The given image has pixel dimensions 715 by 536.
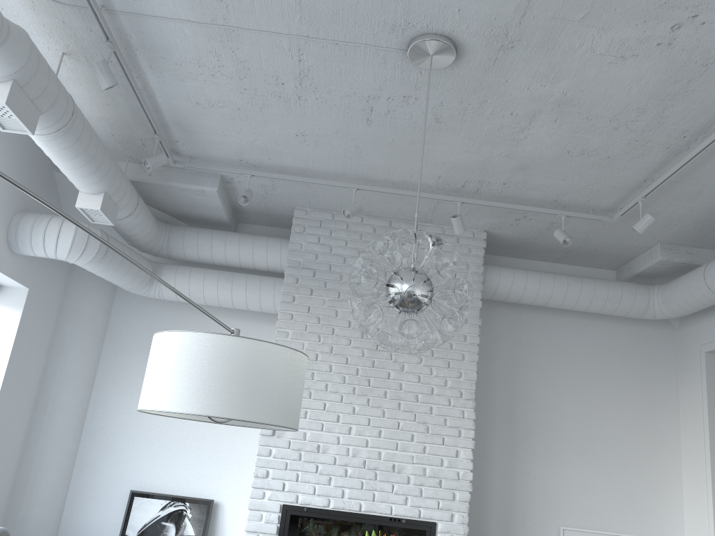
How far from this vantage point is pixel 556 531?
5214 mm

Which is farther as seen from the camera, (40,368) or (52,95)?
(40,368)

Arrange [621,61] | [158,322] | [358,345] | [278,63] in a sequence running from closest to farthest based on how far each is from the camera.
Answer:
1. [621,61]
2. [278,63]
3. [358,345]
4. [158,322]

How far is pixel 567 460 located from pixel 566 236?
211 centimetres

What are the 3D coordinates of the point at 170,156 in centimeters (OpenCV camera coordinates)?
(-136, -81, 448)

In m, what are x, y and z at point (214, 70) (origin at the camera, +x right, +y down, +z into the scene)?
(-0.81, -1.12, 3.53)

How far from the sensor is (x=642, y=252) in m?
5.42

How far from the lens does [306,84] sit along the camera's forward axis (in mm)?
3548

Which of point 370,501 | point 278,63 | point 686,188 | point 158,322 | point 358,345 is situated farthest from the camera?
point 158,322

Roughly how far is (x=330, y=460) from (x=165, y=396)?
3410mm

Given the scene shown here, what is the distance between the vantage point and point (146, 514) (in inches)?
197

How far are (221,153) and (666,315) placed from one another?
393cm

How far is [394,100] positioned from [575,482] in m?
3.70

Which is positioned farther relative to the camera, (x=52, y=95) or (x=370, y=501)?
(x=370, y=501)

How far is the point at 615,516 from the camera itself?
17.3 feet

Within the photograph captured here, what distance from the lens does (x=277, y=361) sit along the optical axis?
158cm

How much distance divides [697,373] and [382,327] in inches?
150

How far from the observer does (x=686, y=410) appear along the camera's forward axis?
5.48 metres

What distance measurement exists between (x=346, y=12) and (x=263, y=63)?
662mm

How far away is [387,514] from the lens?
4.63 m

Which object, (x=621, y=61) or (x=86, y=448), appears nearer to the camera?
(x=621, y=61)

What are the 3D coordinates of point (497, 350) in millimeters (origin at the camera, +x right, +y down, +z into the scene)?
(1275, 754, 5641)

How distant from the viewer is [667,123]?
351 cm
